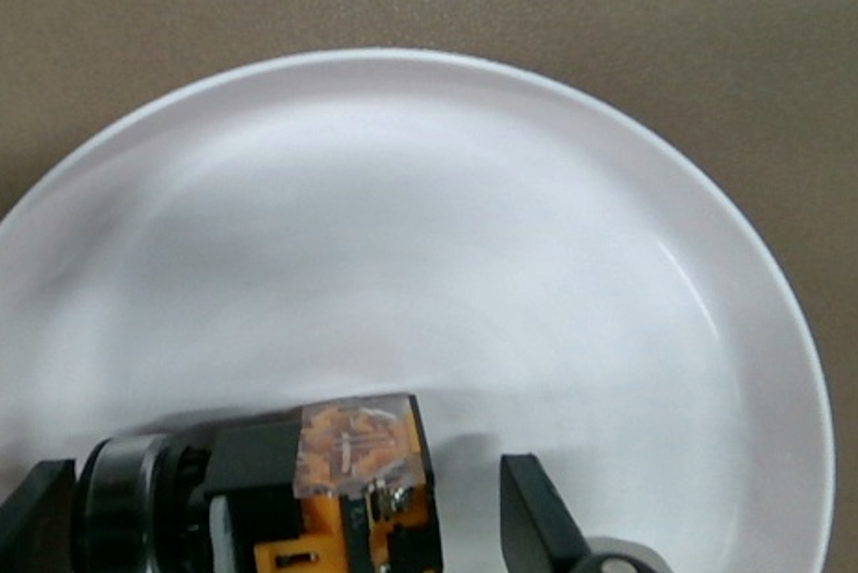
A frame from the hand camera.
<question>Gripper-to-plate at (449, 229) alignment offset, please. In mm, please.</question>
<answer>34 mm right and 57 mm up, then it's aligned.</answer>
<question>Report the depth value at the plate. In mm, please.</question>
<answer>I'd estimate 149 mm.</answer>
